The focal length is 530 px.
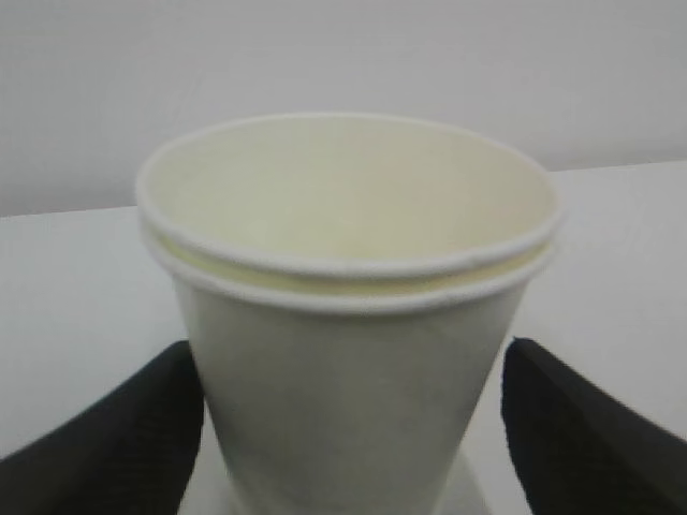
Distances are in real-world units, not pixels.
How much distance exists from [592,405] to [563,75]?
29.8cm

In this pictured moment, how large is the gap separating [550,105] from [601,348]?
0.198m

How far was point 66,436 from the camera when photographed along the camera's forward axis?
7.6cm

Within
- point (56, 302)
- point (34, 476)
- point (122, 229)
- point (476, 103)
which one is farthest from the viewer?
point (476, 103)

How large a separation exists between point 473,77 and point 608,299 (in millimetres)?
160

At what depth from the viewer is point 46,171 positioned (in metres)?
0.291

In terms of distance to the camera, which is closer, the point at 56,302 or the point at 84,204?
the point at 56,302

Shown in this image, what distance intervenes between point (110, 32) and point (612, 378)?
26.9 centimetres

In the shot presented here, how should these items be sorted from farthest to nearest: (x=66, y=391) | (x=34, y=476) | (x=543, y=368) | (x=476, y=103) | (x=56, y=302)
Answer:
(x=476, y=103)
(x=56, y=302)
(x=66, y=391)
(x=543, y=368)
(x=34, y=476)

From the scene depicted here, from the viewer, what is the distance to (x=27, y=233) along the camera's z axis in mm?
255

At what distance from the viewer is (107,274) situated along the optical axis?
22.6cm

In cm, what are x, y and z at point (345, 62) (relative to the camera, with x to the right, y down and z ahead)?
(0.1, -10.0, 29.8)

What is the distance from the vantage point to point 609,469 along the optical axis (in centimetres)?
7.4

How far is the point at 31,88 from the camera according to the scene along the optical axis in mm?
269

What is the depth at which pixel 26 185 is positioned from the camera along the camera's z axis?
292mm

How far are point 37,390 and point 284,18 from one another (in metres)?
0.208

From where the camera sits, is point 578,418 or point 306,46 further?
point 306,46

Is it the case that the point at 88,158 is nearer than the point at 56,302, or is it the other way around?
the point at 56,302

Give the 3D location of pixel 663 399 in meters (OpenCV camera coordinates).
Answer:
(0.105, 0.052, 0.174)

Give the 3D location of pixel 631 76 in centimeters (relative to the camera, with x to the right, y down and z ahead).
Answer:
(18.7, -10.6, 34.7)

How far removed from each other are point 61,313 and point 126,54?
140 mm

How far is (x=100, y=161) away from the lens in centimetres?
29.5

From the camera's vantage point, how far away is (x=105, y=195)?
305 mm
